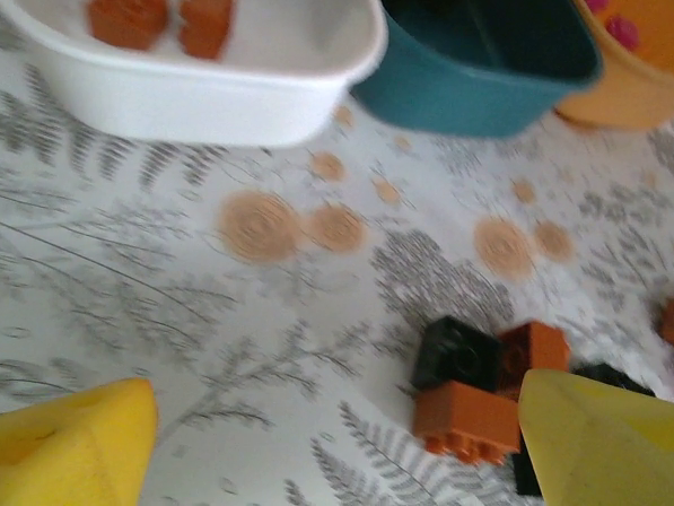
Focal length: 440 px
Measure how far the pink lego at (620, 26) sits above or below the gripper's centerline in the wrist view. Up: 7.0 cm
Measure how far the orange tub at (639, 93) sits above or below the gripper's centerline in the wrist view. Up: 2.8 cm
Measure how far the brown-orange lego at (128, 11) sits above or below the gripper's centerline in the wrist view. Up: 7.8 cm
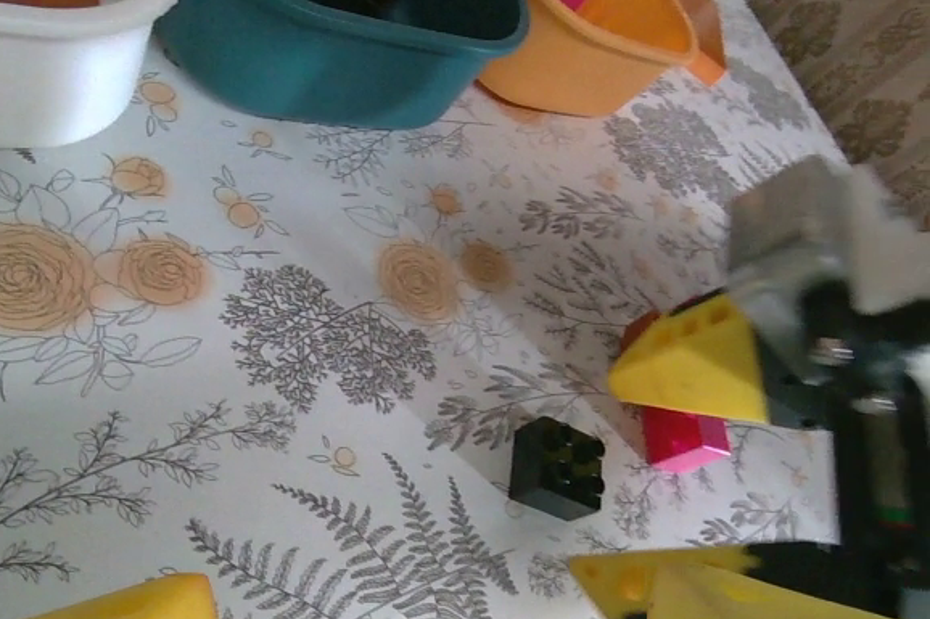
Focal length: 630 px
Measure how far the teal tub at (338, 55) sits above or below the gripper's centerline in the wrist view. Up: 7.6 cm
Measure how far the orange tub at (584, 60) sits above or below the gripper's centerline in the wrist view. Up: 7.6 cm
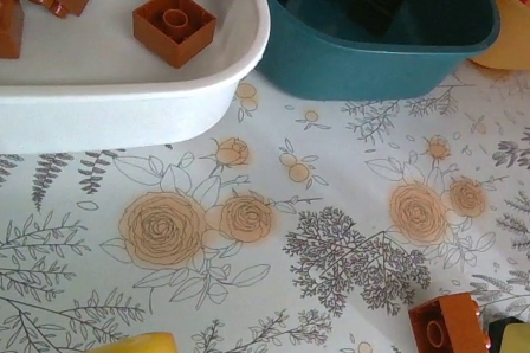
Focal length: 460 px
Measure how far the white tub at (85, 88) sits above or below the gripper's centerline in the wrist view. Up: 2.9 cm
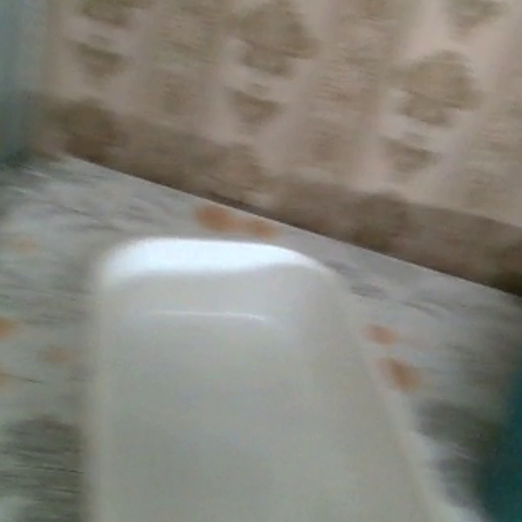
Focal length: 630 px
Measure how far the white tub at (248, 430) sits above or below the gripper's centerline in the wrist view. Down: 23.8 cm
